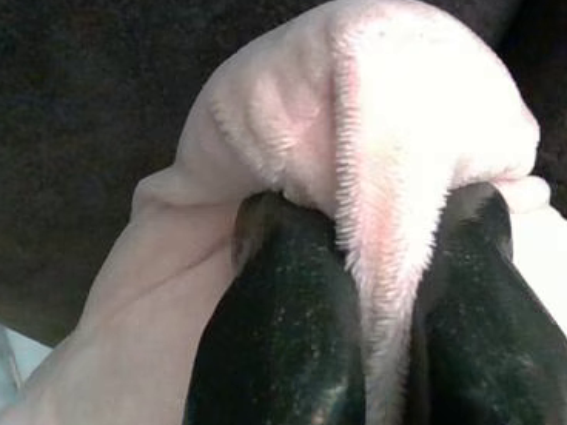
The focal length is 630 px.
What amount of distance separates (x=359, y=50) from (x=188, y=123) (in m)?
0.038

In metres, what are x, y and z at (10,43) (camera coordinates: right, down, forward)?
(-0.064, -0.040, 0.145)

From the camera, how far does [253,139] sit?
8.1cm

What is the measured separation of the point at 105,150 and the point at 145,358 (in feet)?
0.254

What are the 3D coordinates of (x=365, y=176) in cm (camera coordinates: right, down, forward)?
(0.9, -0.4, 6.7)

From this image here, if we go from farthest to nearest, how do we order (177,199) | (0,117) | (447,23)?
(0,117)
(177,199)
(447,23)

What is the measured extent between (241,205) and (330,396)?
4.3 centimetres

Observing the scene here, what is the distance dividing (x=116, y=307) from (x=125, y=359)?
0.011m

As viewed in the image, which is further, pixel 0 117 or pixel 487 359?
pixel 0 117

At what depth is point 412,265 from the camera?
0.065 meters

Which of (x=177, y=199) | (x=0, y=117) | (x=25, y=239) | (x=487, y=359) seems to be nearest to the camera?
(x=487, y=359)

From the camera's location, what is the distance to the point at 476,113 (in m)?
0.079

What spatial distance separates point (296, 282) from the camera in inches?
2.50

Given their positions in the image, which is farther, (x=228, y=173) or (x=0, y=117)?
(x=0, y=117)

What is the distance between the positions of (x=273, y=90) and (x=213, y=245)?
41 mm

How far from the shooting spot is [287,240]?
69mm

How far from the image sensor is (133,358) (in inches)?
4.61

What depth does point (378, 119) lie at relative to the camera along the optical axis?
6.9cm

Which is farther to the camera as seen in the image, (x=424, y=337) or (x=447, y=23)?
(x=447, y=23)

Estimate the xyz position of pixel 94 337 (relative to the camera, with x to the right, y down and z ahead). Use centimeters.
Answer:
(-3.6, 2.4, 12.4)

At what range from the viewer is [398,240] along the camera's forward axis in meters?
0.065

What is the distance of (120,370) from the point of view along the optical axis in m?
0.118

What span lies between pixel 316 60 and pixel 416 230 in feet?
0.083
